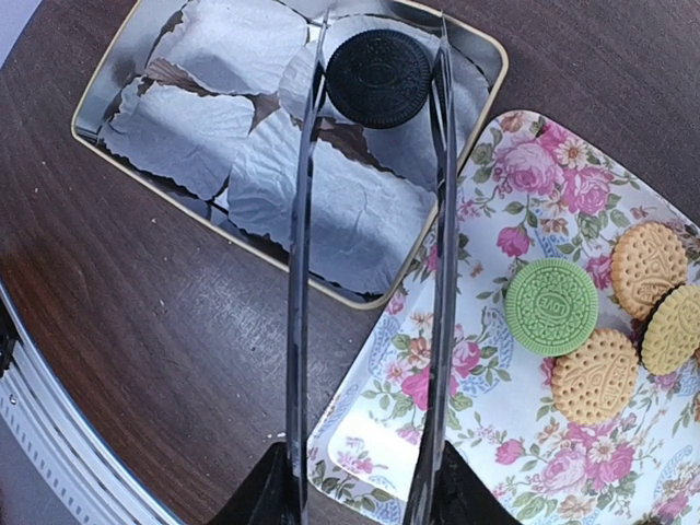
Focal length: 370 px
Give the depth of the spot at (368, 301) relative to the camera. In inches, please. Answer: 6.6 in
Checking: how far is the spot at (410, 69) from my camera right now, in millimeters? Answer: 142 mm
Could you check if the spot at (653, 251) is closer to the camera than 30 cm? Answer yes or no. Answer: Yes
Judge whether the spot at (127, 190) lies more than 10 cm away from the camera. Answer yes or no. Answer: Yes
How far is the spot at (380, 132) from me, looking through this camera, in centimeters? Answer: 16.4 cm
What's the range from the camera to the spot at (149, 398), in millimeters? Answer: 200 mm
